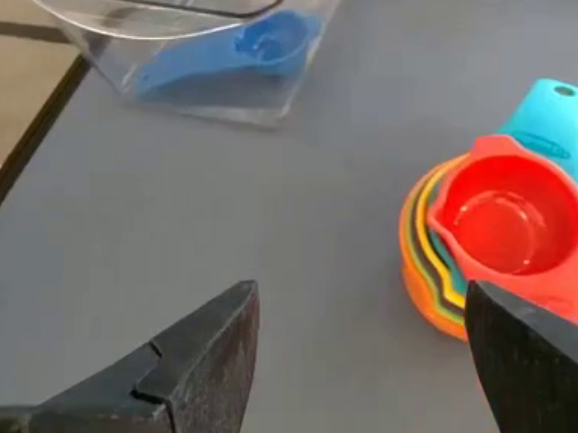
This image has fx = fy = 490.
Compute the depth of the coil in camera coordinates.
This image doesn't seem to have a coil in it.
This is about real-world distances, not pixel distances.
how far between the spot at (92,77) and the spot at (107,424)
37.5 centimetres
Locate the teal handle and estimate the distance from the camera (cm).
(554,115), 22.3 centimetres
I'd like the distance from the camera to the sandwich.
There isn't a sandwich in this view.
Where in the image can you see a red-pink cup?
(507,228)
